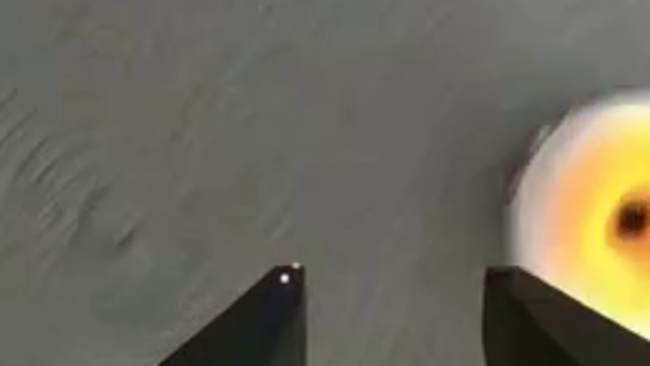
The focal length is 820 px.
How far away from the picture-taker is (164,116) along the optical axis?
158 mm

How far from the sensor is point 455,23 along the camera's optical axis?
164 millimetres

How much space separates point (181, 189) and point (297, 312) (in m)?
0.074

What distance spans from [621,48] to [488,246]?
50mm

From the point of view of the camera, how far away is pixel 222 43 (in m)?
0.158

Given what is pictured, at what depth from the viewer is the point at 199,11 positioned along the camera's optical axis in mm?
156

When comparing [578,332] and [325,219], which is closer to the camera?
[578,332]

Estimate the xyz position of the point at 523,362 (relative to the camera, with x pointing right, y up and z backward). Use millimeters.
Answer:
(23, -21, -94)

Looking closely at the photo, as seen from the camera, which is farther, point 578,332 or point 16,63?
point 16,63

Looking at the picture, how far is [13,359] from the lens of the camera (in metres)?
0.158

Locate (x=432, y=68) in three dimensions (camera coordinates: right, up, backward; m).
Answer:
(0.022, 0.023, -0.164)

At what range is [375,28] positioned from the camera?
0.162m

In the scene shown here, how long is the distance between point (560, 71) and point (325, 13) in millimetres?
51

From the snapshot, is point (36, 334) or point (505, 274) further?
point (36, 334)

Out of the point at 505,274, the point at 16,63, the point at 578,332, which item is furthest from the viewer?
the point at 16,63

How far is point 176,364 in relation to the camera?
7.6 centimetres

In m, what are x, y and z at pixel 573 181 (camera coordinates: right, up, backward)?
(0.047, 0.000, -0.154)

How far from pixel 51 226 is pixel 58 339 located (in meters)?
0.022

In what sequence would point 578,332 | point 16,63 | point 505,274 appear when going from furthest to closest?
point 16,63 → point 505,274 → point 578,332

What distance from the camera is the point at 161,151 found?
0.158 m

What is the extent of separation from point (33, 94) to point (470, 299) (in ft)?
0.316

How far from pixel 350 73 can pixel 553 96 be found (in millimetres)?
43

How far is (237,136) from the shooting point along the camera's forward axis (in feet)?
0.525
